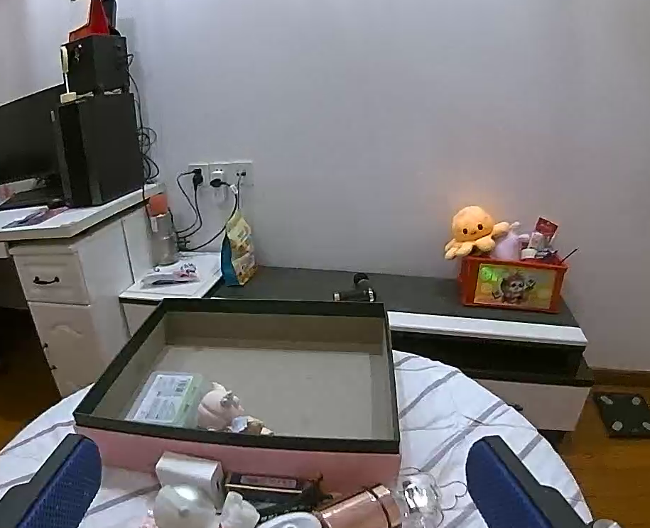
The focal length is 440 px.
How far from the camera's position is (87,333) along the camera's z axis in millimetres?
1227

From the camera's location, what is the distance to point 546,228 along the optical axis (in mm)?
1340

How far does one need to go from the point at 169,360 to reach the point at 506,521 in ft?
1.56

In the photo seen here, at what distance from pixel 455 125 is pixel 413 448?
3.926 feet

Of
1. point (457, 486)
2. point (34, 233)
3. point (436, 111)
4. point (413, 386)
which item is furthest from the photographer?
point (436, 111)

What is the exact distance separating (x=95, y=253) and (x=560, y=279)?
142.0 centimetres

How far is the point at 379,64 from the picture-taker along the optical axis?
1.31 metres

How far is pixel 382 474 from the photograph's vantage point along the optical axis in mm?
311

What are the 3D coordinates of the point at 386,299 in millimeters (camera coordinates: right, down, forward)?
(192, 107, 1348)

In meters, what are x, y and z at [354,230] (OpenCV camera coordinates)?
(0.101, -0.117, 1.515)

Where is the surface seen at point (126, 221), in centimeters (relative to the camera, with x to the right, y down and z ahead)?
(-66.2, -15.5, 136.5)

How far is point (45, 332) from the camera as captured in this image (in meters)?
1.26

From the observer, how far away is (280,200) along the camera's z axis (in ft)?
5.00

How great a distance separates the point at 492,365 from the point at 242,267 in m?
0.86

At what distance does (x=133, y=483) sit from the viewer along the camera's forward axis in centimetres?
31.6

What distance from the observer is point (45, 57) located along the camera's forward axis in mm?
1464

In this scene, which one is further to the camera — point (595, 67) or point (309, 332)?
point (595, 67)

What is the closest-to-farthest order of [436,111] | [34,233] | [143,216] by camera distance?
[34,233] → [436,111] → [143,216]

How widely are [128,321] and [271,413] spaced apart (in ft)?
3.71

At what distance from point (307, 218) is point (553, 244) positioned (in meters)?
0.88

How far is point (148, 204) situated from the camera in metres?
1.47

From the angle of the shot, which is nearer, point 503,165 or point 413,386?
point 413,386

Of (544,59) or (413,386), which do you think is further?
(544,59)
